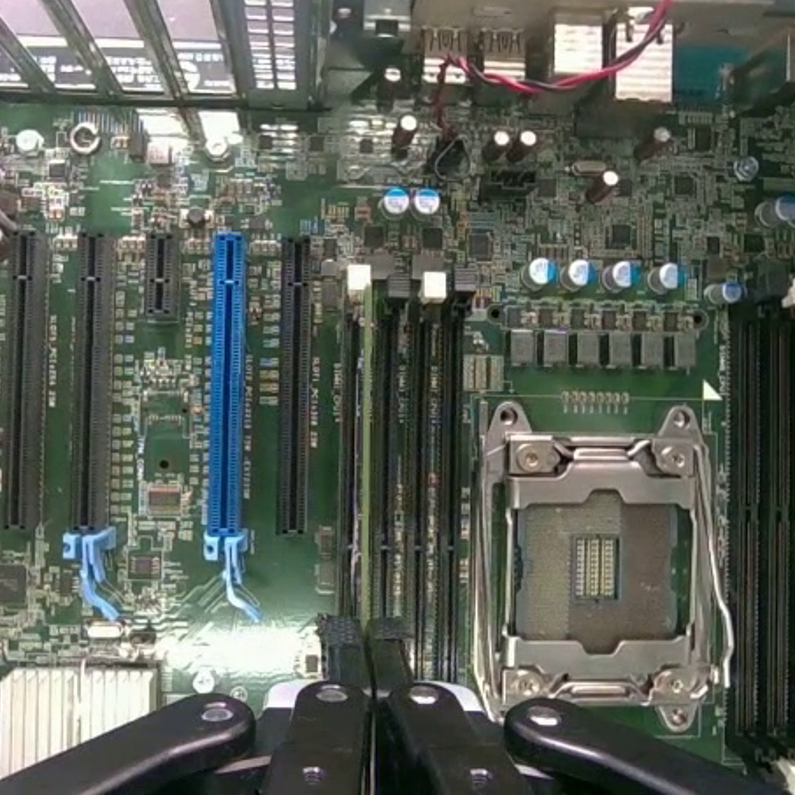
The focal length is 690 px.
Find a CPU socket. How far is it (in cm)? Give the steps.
Position in the image: (601, 609)
Edge pixels: (599, 702), (607, 435)
Apparent span = sqrt((607 - 599)^2 + (702 - 435)^2) = 267 px
True span: about 8.3 cm
Depth = focal length * true span / apparent span = 690 * 8.3 / 267 = 21.4 cm
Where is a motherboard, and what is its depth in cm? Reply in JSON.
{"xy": [362, 364], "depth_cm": 21.3}
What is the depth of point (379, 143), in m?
0.22
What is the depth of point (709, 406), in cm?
22.2
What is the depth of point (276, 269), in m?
0.22
